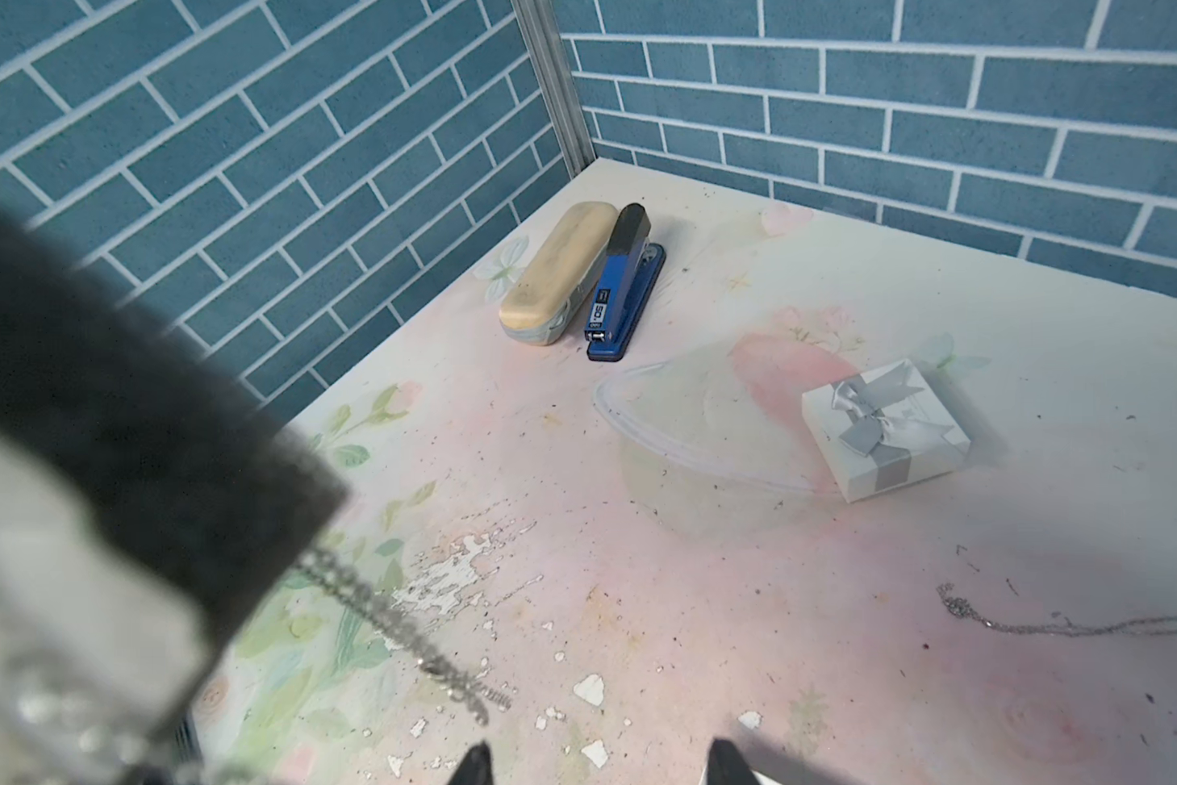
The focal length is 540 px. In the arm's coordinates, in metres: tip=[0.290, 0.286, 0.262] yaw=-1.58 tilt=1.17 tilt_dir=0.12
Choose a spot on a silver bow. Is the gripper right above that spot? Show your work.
Silver bow: at (886, 430)
Spot straight below the gripper: (589, 764)
Error right in the image ≈ 0.139 m
Error up in the image ≈ 0.217 m
Image right, in the arm's axes = (cos(yaw), sin(yaw)) = (cos(-1.58), sin(-1.58)) = (-0.009, -1.000)
Image up, in the arm's axes = (-sin(yaw), cos(yaw)) = (1.000, -0.009)
Move = error right × image right + error up × image up = 0.139 × (-0.009, -1.000) + 0.217 × (1.000, -0.009) = (0.216, -0.141) m
New position = tip + move = (0.290, 0.286) + (0.216, -0.141) = (0.506, 0.145) m
Distance to move = √(0.216² + (-0.141)²) = 0.258 m
Lined up (within 0.02 m)? 0.258 ≥ 0.02, so no
